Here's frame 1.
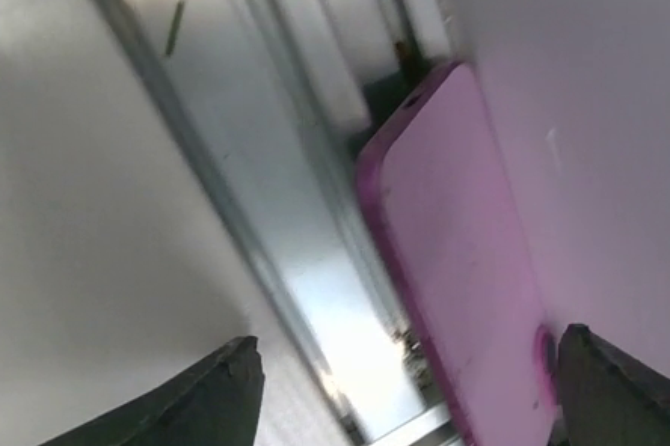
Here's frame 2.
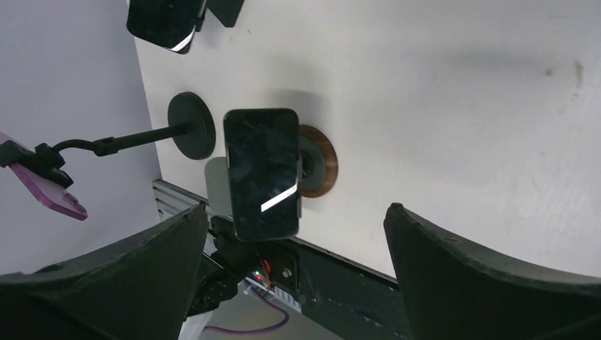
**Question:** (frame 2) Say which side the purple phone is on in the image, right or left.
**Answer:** Left

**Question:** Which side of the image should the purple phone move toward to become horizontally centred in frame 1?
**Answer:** Left

